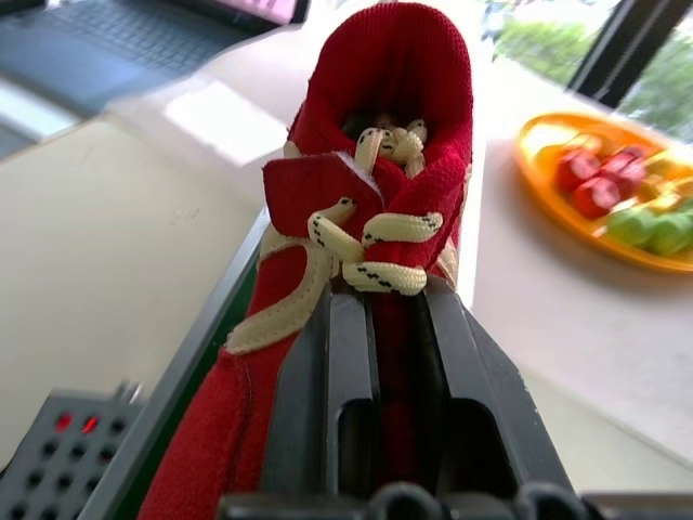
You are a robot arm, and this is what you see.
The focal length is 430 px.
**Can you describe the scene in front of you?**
A red shoe with cream laces is right in front of your dark gripper, on a pale table. An orange plate of colourful items sits to the right, and a laptop is at the top left. A grey device with glowing red lights is at the lower left, and greenery shows through a window at the top right.

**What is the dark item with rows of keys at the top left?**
A laptop

**From the point at (667, 212), how far is the red shoe at (378, 205)?**
roughly 316 millimetres

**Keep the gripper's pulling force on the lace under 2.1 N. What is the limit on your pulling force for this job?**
Under 2.1 N

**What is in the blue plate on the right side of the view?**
The plate is actually orange, and it holds red, yellow and green items that look like wrapped candies.

**Depth of the point at (667, 212) from the viewer?**
Approximately 309 millimetres.

